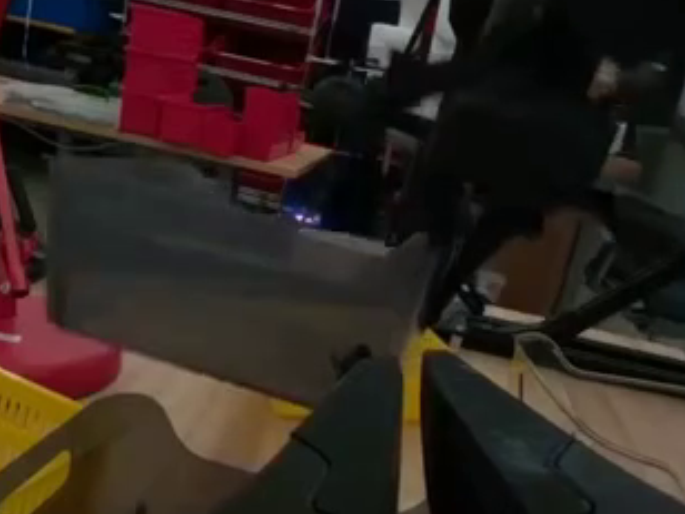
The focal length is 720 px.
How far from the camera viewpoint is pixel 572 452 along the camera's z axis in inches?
2.83

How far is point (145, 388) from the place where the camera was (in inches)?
21.53

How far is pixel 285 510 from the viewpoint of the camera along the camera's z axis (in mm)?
61

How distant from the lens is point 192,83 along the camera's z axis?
7.494 ft

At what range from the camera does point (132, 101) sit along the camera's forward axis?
2263mm

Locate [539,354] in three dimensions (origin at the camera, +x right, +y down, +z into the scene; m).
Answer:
(0.220, 0.109, 0.800)

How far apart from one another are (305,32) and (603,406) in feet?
10.775

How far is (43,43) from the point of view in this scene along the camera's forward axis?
4.168 meters

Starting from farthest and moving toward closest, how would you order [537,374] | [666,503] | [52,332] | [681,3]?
[537,374]
[52,332]
[681,3]
[666,503]

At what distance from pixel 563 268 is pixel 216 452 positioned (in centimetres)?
248.8

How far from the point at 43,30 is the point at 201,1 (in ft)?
3.425

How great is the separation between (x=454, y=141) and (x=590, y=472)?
0.228 metres

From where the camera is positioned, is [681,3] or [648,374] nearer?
[681,3]

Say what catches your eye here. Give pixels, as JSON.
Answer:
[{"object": "smoky-grey basket", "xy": [230, 270]}]

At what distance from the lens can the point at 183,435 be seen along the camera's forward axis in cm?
49.4

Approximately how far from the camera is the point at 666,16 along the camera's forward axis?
0.244 metres

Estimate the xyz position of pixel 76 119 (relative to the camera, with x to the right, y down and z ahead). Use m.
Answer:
(-0.812, -0.422, 2.216)

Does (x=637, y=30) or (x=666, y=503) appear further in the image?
(x=637, y=30)
